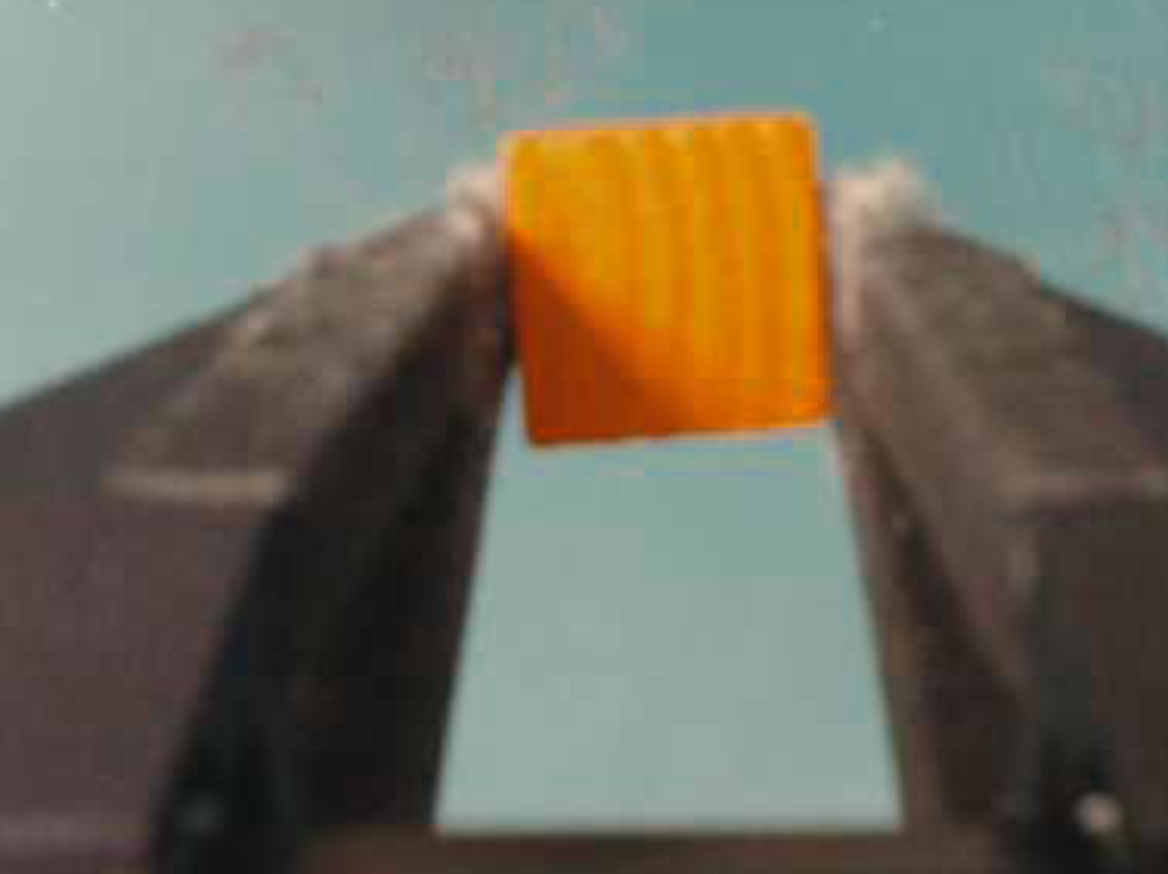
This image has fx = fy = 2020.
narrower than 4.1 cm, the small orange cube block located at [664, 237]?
yes

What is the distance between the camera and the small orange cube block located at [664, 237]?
roughly 150 mm

